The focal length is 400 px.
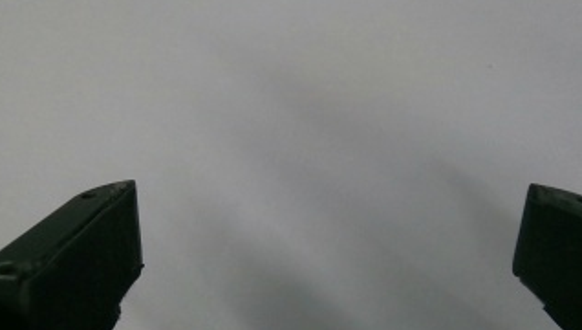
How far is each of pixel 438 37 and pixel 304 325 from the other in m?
0.127

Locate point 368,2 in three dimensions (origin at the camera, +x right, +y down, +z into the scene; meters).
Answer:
(0.035, -0.073, 0.179)

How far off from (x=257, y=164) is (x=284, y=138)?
0.047ft

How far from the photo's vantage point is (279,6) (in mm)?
181

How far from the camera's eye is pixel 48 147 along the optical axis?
0.506 ft

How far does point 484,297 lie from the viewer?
4.73 inches

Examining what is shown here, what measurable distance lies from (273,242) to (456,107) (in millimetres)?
86

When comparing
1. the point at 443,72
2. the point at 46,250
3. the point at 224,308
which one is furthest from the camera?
the point at 443,72

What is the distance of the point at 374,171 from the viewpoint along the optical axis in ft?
0.465

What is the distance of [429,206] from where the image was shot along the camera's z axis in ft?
0.442

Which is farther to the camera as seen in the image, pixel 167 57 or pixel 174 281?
pixel 167 57

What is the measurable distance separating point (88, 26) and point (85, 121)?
0.053m

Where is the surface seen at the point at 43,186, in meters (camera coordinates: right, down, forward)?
(-0.093, 0.008, 0.147)

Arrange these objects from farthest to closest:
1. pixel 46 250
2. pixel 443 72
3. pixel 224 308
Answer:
pixel 443 72 → pixel 224 308 → pixel 46 250

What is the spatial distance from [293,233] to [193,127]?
58 mm

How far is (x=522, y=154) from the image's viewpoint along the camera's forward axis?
0.141 m

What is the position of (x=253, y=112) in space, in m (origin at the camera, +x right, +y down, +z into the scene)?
(-0.015, -0.020, 0.156)

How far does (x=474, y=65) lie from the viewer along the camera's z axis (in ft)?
0.525

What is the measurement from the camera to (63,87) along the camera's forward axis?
0.167 meters

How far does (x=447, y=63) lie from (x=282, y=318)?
0.117 m

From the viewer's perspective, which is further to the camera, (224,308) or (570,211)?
(224,308)

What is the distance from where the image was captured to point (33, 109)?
0.534ft

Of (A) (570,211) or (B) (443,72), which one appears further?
(B) (443,72)
